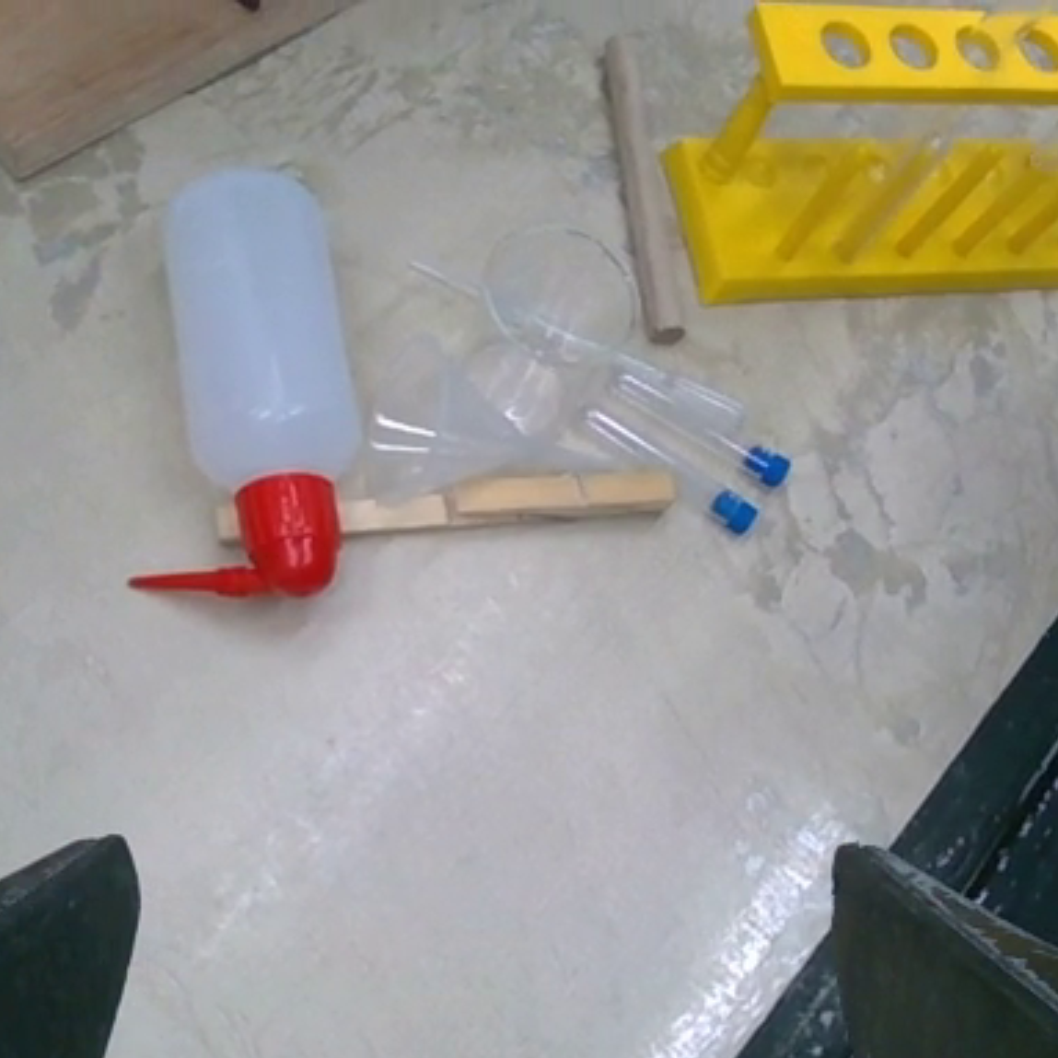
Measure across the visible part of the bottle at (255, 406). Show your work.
Actual span ≈ 14.8 cm
Edges: (239, 594), (275, 176)
Span in the image = √((275 - 239)² + (594 - 176)²) = 420 px
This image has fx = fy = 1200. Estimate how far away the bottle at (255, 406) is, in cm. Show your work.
Distance from the camera = focal length × actual span / span in the image = 1200 × 14.8 / 420 = 42.3 cm
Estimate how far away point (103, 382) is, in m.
0.44
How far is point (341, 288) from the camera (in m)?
0.47
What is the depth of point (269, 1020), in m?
0.39
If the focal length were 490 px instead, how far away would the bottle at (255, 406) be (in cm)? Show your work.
Distance from the camera = focal length × actual span / span in the image = 490 × 14.8 / 420 = 17.3 cm
